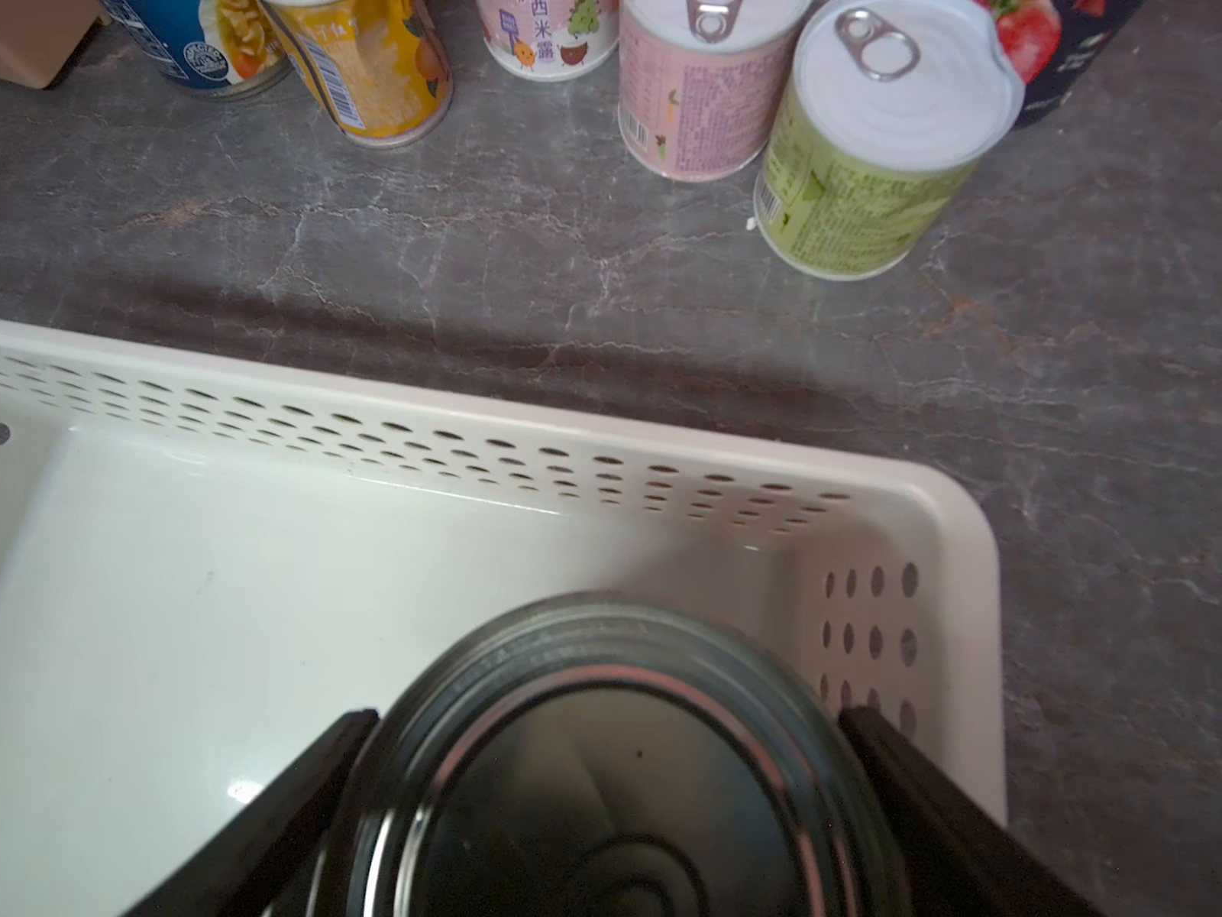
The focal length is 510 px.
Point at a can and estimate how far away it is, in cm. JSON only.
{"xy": [904, 93], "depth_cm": 17.4}
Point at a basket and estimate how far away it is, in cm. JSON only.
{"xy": [192, 549], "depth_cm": 20.3}
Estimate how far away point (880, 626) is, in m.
0.136
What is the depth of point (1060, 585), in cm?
18.9
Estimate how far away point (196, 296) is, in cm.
23.6
